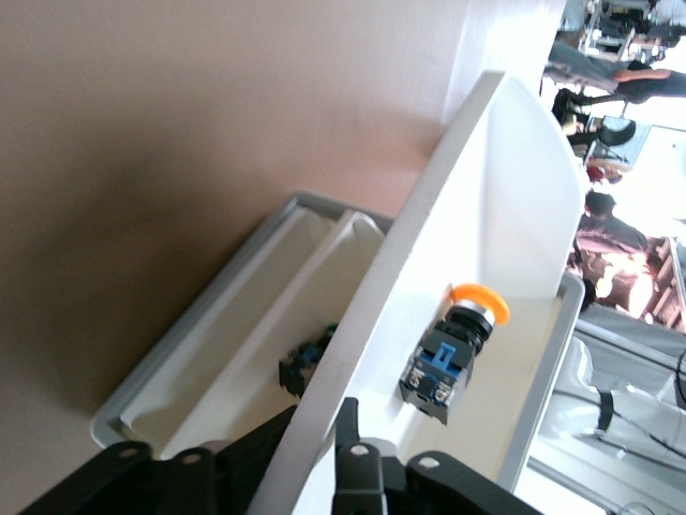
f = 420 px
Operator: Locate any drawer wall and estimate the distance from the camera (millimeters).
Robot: (370, 318), 144 millimetres
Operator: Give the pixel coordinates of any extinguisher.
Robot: not found
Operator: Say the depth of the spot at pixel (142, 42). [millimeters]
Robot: 255 millimetres
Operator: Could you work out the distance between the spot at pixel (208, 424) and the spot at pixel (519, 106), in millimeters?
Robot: 292 millimetres
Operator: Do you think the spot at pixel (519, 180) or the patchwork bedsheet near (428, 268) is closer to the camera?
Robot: not in this picture
